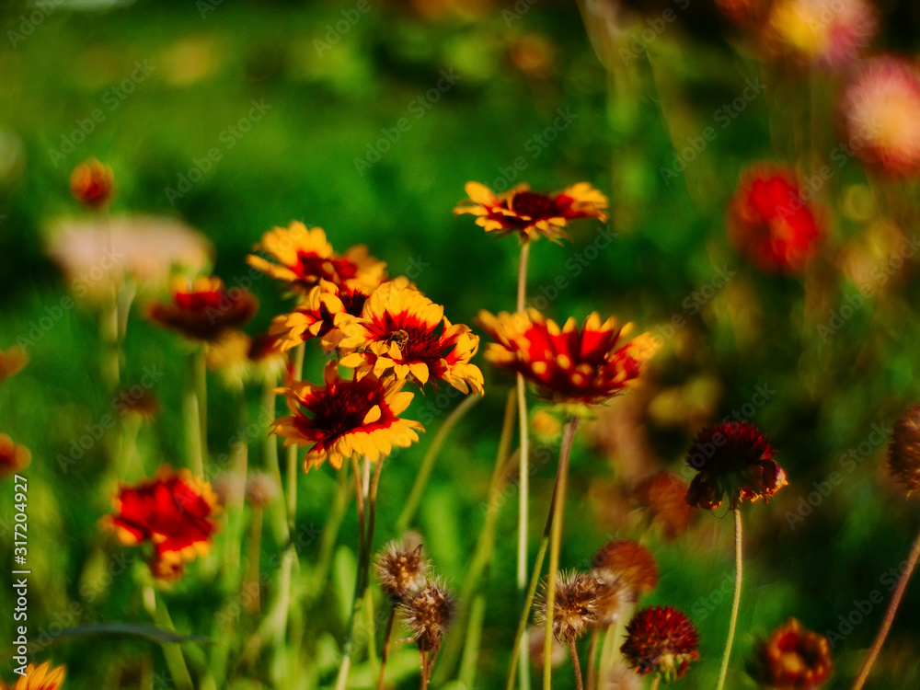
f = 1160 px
### How broad is the red flower at pixel x=166, y=518, in mm? Roughly is fine.
53

### What would you say the width of the spiky seed pod at pixel x=429, y=615 is, in mm? Roughly is fine.
22

### If you stretched a string from the red flower at pixel x=166, y=518 straight to the orange flower at pixel x=568, y=355, how long would it be, in mm? Roughly is fine.
209

